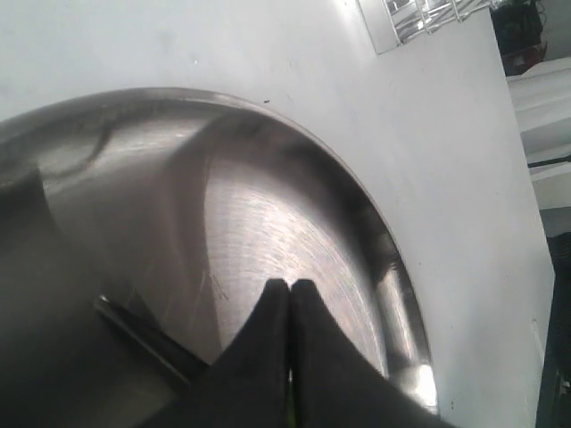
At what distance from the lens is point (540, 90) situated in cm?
204.8

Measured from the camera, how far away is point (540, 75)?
6.842ft

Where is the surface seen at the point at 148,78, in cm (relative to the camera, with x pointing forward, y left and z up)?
(14.2, 4.4, 3.7)

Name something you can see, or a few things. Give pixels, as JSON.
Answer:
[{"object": "plate", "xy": [268, 215]}, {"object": "holder", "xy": [419, 16]}]

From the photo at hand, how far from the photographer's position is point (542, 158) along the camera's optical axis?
2552 millimetres

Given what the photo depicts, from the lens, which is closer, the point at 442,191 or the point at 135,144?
the point at 135,144

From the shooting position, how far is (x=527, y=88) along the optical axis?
2086 mm

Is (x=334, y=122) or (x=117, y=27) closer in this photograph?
(x=117, y=27)

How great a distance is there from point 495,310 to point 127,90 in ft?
1.219

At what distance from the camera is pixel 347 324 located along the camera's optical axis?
18.8 centimetres

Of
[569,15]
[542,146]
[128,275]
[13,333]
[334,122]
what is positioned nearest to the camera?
[13,333]

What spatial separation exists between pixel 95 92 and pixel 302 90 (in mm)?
104

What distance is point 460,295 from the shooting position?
325 mm

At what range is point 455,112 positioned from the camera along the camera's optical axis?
1.318 ft

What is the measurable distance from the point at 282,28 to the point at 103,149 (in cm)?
11.4

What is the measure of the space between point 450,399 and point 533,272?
0.333 m

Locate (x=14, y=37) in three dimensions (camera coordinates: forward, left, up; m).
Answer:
(0.114, 0.069, 0.040)

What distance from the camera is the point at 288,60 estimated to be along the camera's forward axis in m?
0.203
